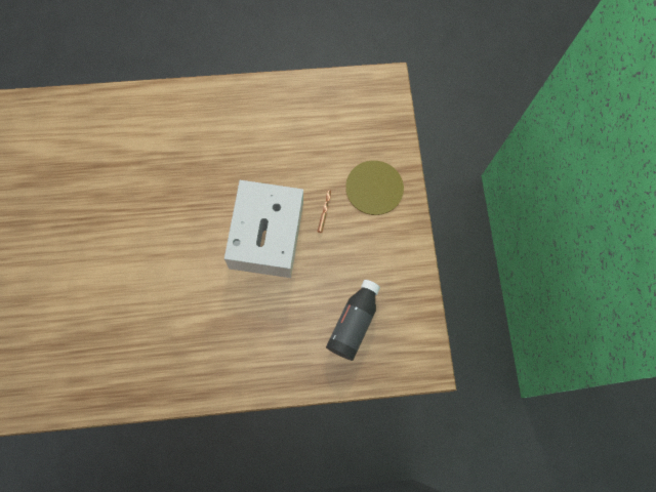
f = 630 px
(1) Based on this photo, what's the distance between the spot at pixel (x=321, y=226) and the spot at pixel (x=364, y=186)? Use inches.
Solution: Approx. 4.3 inches.
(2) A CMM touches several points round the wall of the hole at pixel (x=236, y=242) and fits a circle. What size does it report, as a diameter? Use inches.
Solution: Approx. 0.5 inches.
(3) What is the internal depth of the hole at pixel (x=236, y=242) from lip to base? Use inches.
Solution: Approx. 0.4 inches.
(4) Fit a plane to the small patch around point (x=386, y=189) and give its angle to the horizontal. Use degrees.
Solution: Approx. 0°.
